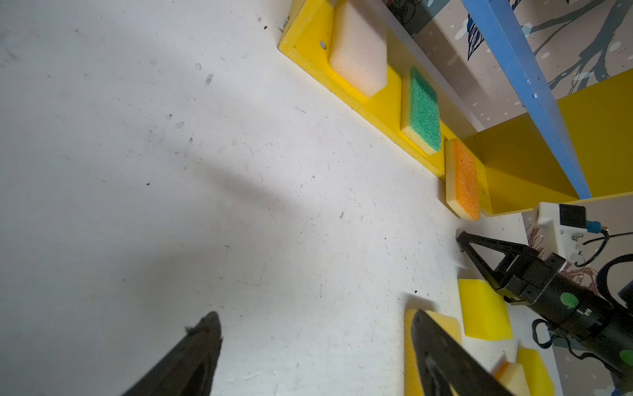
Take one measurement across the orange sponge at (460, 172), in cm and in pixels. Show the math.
True span ≈ 12.9 cm
Edge pixels: (459, 140), (463, 218)
Span in pixels = √((463 − 459)² + (218 − 140)²) = 78 px
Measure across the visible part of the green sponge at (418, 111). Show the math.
True span ≈ 12.5 cm
Edge pixels: (414, 67), (423, 151)
Span in pixels = √((423 − 414)² + (151 − 67)²) = 84 px
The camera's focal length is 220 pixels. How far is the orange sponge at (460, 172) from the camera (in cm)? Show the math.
Depth = focal length × true span / span in pixels = 220 × 12.9 / 78 = 36.4 cm
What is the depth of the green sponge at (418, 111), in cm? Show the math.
Depth = focal length × true span / span in pixels = 220 × 12.5 / 84 = 32.7 cm
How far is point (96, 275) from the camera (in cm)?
11.3
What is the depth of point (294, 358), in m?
0.16
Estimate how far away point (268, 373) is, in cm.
14.9
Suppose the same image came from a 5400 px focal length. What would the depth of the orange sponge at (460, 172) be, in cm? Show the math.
Depth = focal length × true span / span in pixels = 5400 × 12.9 / 78 = 893.1 cm
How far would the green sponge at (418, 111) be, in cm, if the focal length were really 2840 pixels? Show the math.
Depth = focal length × true span / span in pixels = 2840 × 12.5 / 84 = 422.6 cm
